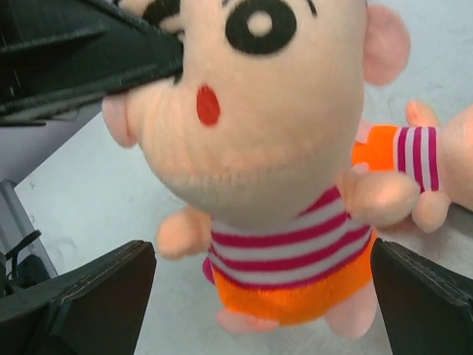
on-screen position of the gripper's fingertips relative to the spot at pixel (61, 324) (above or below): above
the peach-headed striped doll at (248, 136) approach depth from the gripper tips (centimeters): 1.6
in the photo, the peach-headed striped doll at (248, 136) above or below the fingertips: above
